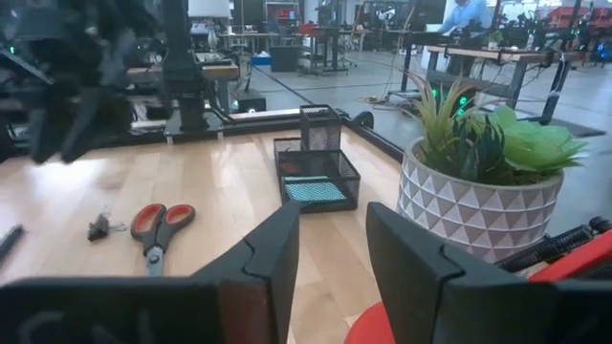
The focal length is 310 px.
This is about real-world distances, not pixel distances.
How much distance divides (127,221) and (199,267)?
0.143m

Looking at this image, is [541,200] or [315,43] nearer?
[541,200]

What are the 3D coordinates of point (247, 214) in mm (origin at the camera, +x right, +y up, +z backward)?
(-78, -59, -418)

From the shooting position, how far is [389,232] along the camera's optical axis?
0.084 m

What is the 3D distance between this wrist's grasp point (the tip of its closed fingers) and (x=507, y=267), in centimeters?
13.4

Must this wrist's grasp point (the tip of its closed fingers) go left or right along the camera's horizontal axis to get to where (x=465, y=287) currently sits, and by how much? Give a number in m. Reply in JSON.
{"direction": "right", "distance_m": 0.018}

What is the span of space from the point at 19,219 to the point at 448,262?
1.732 ft

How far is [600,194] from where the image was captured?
2.206 metres

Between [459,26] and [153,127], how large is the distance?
3.452m

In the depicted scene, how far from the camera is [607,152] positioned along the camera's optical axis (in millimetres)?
2877

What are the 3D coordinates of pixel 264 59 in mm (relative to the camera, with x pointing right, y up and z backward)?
(-573, 1563, -4350)

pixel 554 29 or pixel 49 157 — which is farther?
pixel 554 29

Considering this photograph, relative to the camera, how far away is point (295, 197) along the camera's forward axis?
42.9 cm

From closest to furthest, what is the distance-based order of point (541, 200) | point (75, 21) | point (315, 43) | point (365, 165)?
point (541, 200) → point (75, 21) → point (365, 165) → point (315, 43)

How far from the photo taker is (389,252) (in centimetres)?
8.4

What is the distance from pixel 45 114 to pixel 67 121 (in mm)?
21

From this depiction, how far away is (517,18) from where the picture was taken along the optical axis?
298.5cm

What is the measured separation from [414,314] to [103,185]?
539mm

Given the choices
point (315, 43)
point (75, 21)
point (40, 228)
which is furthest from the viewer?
point (315, 43)

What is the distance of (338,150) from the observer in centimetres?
51.1

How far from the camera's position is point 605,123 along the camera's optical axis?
3.234 m

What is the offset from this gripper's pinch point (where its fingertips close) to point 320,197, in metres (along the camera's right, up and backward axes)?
(0.011, -0.019, -0.322)

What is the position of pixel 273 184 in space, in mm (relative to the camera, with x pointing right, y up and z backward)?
(-51, -23, -494)

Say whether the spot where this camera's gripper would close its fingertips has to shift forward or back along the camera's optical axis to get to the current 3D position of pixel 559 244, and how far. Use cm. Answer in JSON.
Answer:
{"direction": "forward", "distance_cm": 6.3}

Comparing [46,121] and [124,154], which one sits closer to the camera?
[46,121]

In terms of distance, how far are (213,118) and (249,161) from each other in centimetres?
22.6

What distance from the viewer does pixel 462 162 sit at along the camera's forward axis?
25.0cm
